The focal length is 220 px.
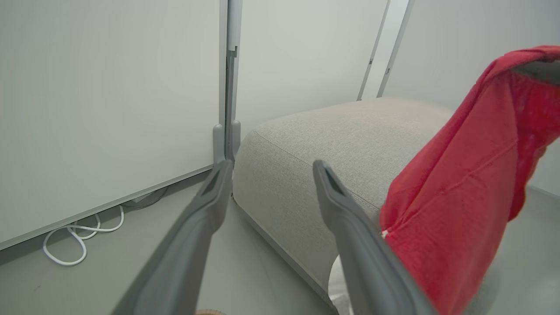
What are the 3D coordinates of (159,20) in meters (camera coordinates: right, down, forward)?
(-0.291, -0.315, 0.505)

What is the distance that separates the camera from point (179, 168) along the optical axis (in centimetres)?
72.4

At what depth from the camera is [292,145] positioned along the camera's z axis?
0.471 meters

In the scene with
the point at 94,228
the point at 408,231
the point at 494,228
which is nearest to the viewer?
the point at 494,228

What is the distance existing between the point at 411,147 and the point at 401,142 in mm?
26

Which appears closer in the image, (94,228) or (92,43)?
(92,43)

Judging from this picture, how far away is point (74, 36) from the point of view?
40.7 centimetres

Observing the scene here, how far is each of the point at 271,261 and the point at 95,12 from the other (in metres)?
0.712

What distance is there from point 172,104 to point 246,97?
0.910 feet

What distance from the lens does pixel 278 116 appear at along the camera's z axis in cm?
99.1

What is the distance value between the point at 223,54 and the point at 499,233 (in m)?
0.720

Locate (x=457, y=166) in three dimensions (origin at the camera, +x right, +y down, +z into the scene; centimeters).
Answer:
(16.3, 1.5, 19.1)

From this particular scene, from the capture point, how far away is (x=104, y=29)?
43.8cm

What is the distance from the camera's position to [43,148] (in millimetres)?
441

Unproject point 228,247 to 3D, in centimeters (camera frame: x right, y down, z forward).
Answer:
(-14.7, 27.8, 61.3)

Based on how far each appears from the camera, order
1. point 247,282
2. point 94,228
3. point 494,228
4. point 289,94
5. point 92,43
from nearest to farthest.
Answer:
1. point 494,228
2. point 92,43
3. point 247,282
4. point 94,228
5. point 289,94

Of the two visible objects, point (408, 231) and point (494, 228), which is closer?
point (494, 228)

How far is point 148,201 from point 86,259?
0.736 feet

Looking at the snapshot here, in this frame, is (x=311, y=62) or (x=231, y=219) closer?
(x=231, y=219)

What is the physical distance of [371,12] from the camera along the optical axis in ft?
3.820

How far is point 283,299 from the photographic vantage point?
508mm

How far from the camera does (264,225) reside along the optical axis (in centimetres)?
52.7

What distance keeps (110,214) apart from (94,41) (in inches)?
19.66
